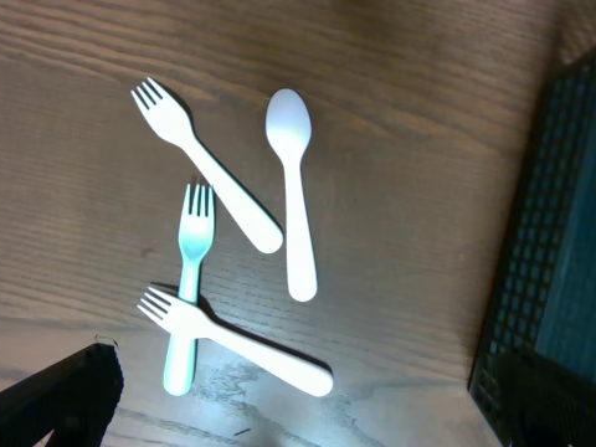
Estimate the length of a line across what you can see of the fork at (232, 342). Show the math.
Actual span ≈ 16.1 cm
Opposite edges: (142, 300), (331, 388)
Span in pixels = sqrt((331 - 142)^2 + (388 - 300)^2) = 208 px
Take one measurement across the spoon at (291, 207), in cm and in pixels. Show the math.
Actual span ≈ 15.8 cm
Opposite edges: (287, 89), (295, 298)
Span in pixels = sqrt((295 - 287)^2 + (298 - 89)^2) = 209 px
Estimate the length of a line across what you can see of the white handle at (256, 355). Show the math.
Actual span ≈ 10.1 cm
Opposite edges: (211, 336), (331, 387)
Span in pixels = sqrt((331 - 211)^2 + (387 - 336)^2) = 130 px
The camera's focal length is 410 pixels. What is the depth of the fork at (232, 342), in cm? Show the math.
Depth = focal length * actual span / span in pixels = 410 * 16.1 / 208 = 31.7 cm
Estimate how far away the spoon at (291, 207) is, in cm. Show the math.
Depth = focal length * actual span / span in pixels = 410 * 15.8 / 209 = 31.0 cm
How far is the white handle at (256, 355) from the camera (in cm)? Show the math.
Depth = focal length * actual span / span in pixels = 410 * 10.1 / 130 = 31.9 cm
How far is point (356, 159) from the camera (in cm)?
31.1
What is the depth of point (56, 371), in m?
0.079
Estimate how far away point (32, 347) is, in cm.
30.7
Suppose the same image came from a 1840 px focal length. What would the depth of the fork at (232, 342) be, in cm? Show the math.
Depth = focal length * actual span / span in pixels = 1840 * 16.1 / 208 = 142.4 cm
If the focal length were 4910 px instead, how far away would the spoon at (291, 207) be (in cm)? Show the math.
Depth = focal length * actual span / span in pixels = 4910 * 15.8 / 209 = 371.2 cm
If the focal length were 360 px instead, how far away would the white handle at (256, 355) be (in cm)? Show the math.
Depth = focal length * actual span / span in pixels = 360 * 10.1 / 130 = 28.0 cm
